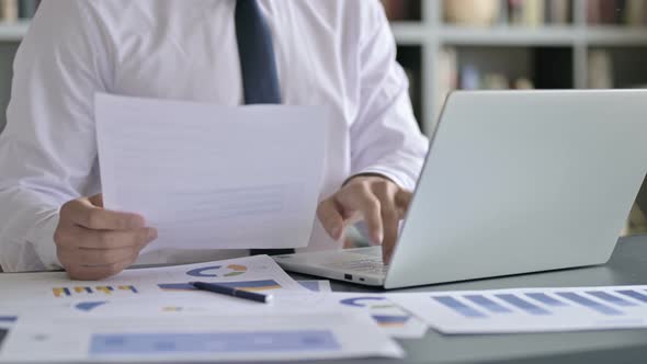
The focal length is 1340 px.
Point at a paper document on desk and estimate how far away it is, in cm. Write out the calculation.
Position in the image: (214, 169)
Edges: (100, 151), (319, 186)
Span in pixels = sqrt((319 - 100)^2 + (186 - 151)^2) = 222 px
Actual span ≈ 22.1 cm
Distance from the camera = focal length * actual span / span in pixels = 1340 * 22.1 / 222 = 133.4 cm
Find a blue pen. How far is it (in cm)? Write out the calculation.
Position in the image: (231, 292)
Edges: (189, 283), (271, 299)
Span in pixels = sqrt((271 - 189)^2 + (299 - 283)^2) = 84 px
Actual span ≈ 7.7 cm
Distance from the camera = focal length * actual span / span in pixels = 1340 * 7.7 / 84 = 122.8 cm
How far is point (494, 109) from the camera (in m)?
1.197
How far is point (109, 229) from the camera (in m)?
1.313
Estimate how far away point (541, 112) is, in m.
1.225
